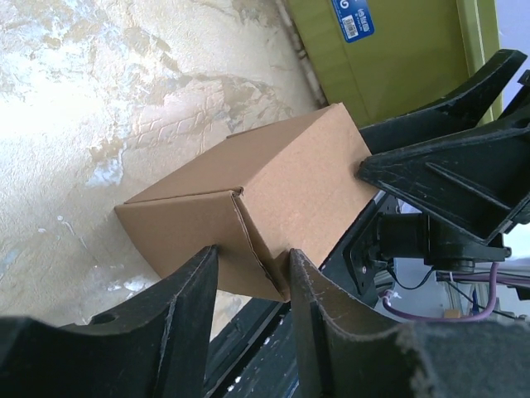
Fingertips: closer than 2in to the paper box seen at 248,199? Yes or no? yes
